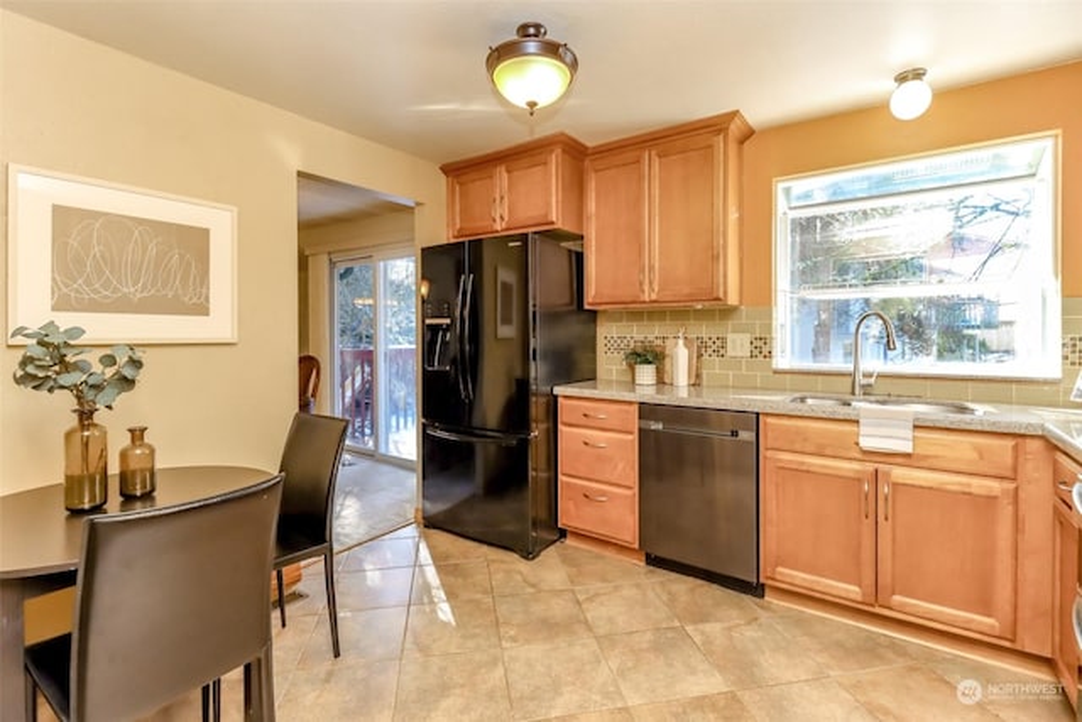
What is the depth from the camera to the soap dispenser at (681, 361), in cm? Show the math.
Opposite edges: (681, 330), (681, 387)
Physical size across the view ≈ 33.2 cm
Size in pixels = 387 - 330 = 57 px
Focal length ≈ 520 px
Distance from the camera = focal length · physical size / size in pixels = 520 · 33.2 / 57 = 302.9 cm
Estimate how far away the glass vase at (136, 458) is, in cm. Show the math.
Opposite edges: (136, 425), (136, 499)
Physical size across the view ≈ 23.6 cm
Size in pixels = 499 - 425 = 74 px
Distance from the camera = focal length · physical size / size in pixels = 520 · 23.6 / 74 = 165.8 cm
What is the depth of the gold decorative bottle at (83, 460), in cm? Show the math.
Opposite edges: (85, 409), (85, 512)
Physical size across the view ≈ 31.3 cm
Size in pixels = 512 - 409 = 103 px
Distance from the camera = focal length · physical size / size in pixels = 520 · 31.3 / 103 = 158.0 cm
